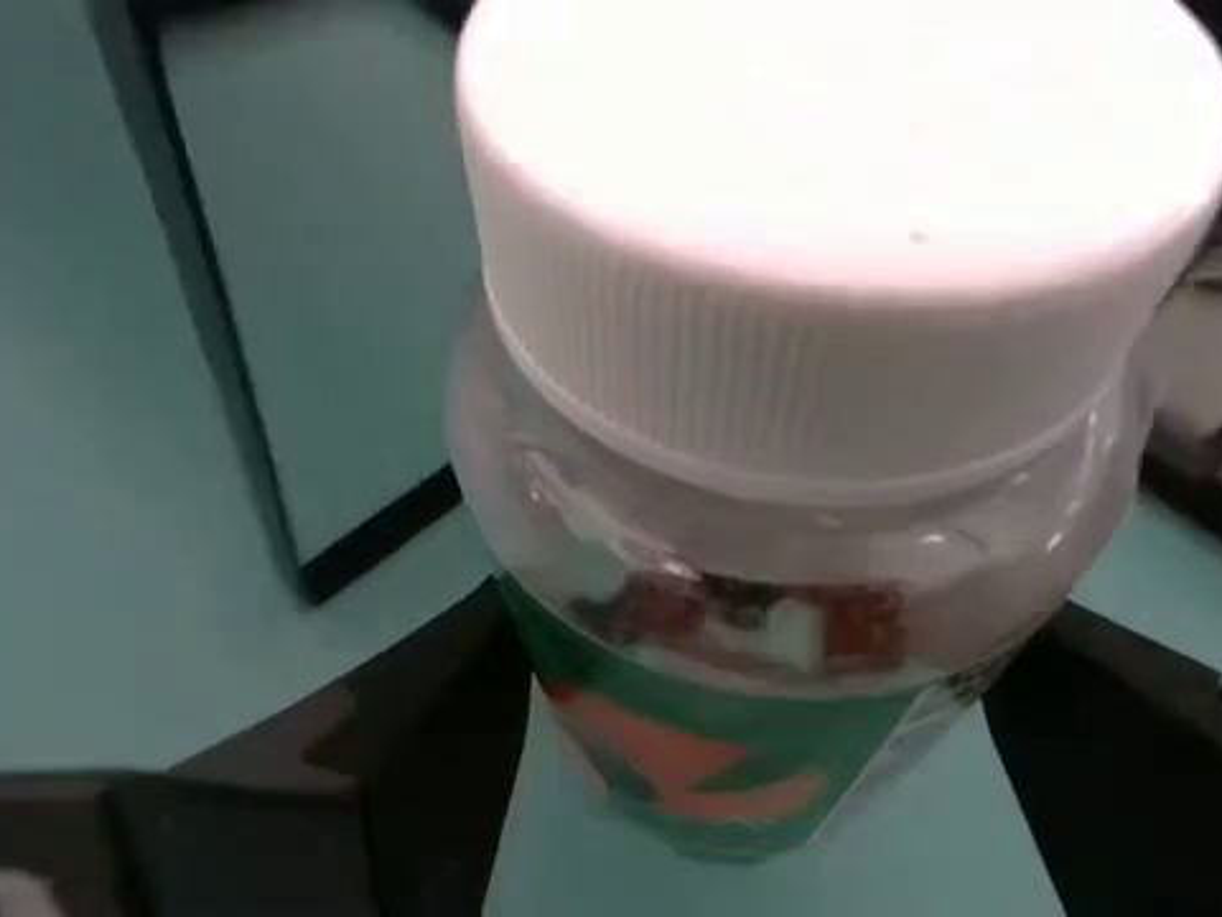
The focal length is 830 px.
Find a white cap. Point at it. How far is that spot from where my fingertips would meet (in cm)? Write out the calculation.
Where the fingertips would meet: pixel (748, 601), depth ≈ 10.9 cm
White cap: pixel (849, 207), depth ≈ 4.8 cm
Forward = object depth − fingertip depth = 4.8 − 10.9 = -6.1 cm
Right of the fingertips ≈ 0.0 cm
Down from the fingertips ≈ -3.3 cm
Straight-line distance = √(forward² + right² + down²) = √((-6.1)² + 0.0² + (-3.3)²) = 6.9 cm
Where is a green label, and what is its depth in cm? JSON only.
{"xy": [729, 767], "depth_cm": 8.0}
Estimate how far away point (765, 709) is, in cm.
6.8
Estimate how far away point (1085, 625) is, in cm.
8.6
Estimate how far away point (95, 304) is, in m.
0.239
